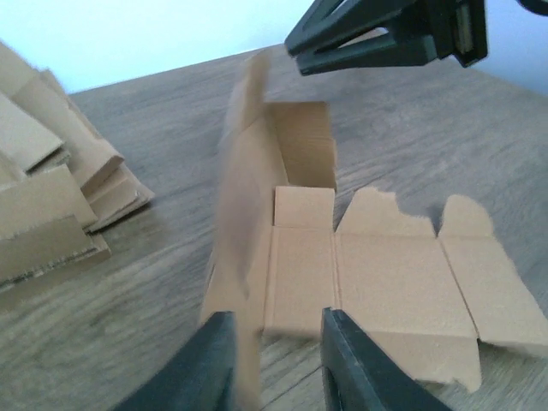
Along where the gripper points, the separation between its tips and the plain brown cardboard paper box located at (x=280, y=265) is 0.172 metres.
With respect to the gripper tips, the lateral displacement of the plain brown cardboard paper box located at (x=280, y=265) is 0.002 metres right.
